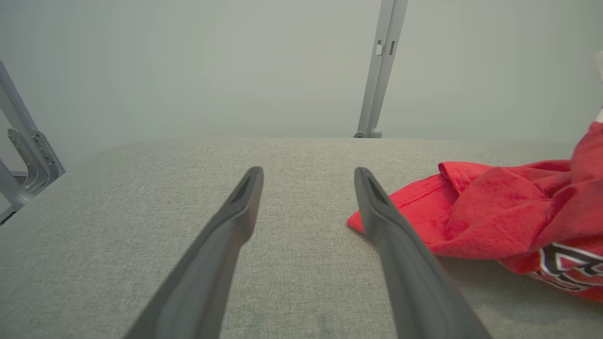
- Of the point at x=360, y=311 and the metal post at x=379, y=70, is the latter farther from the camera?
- Yes
